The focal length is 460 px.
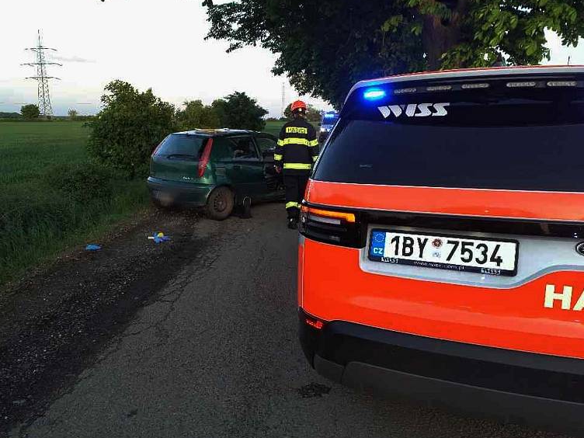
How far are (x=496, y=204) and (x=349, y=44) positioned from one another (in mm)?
10889

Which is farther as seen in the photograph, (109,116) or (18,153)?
(18,153)

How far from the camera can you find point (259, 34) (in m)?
16.1

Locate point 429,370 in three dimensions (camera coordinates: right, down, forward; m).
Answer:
(0.58, 0.64, 1.96)

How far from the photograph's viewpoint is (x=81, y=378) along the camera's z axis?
3060 millimetres

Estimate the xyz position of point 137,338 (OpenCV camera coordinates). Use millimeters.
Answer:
(-1240, 954, 3671)

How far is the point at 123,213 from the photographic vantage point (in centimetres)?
823

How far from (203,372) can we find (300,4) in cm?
972

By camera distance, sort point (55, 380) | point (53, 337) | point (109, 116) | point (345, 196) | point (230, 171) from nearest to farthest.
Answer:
point (345, 196)
point (55, 380)
point (53, 337)
point (230, 171)
point (109, 116)

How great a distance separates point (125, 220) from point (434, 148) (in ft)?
22.3

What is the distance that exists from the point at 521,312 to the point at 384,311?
0.55 metres

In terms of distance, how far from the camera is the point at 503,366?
1830mm

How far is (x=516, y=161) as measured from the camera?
1.88 metres

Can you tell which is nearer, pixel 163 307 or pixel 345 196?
pixel 345 196

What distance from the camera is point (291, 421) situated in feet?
8.51

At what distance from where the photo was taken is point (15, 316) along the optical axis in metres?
4.07

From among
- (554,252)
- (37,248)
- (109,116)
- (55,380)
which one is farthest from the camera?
(109,116)

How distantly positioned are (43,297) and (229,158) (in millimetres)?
4537

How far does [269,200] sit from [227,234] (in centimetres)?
245

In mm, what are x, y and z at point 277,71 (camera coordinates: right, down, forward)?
(-536, -5498, 17213)

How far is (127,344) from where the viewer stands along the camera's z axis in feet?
11.7

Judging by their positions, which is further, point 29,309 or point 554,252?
point 29,309

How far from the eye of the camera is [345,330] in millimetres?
2134
